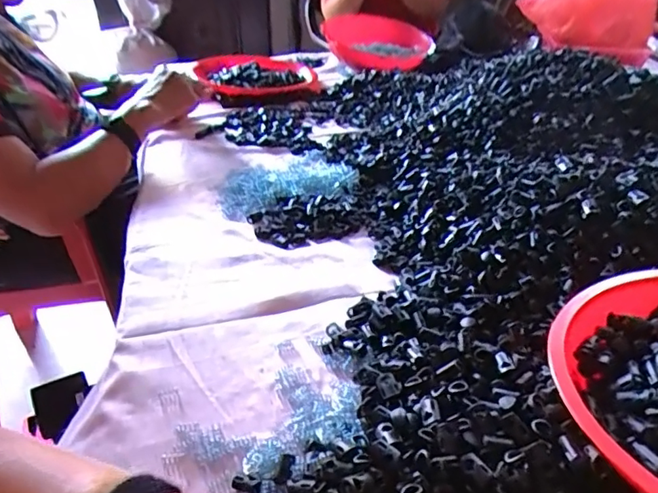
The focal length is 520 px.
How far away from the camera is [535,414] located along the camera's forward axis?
0.347 metres

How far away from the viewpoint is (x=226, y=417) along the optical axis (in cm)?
41.1

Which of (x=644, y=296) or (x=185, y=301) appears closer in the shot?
(x=644, y=296)

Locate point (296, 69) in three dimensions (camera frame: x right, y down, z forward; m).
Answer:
(-0.070, -0.385, 1.130)

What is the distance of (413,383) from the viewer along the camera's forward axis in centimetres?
39.4

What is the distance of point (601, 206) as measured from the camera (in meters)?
0.504

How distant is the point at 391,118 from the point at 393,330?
527 millimetres

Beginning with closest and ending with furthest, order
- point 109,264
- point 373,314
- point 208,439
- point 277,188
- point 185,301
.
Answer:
point 208,439
point 373,314
point 185,301
point 277,188
point 109,264

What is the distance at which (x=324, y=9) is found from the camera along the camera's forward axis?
1574 mm

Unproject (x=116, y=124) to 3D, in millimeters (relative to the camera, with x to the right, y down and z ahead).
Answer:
(-305, -174, 745)

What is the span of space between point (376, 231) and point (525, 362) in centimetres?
26.9

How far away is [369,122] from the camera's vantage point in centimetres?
92.7

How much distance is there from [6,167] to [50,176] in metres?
0.052

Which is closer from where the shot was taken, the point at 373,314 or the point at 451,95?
the point at 373,314

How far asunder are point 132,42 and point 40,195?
5.119ft

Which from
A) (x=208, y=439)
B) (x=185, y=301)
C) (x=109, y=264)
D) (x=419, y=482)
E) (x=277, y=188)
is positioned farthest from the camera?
(x=109, y=264)

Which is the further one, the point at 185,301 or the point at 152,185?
the point at 152,185

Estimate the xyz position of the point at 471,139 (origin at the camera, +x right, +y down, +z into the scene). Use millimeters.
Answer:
(192, -143, 701)

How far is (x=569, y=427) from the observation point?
1.097 feet

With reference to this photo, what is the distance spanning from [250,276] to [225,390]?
0.512 ft

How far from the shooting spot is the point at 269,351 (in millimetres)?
469

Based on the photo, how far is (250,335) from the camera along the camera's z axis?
1.599 ft

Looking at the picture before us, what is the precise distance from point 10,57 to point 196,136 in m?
0.282
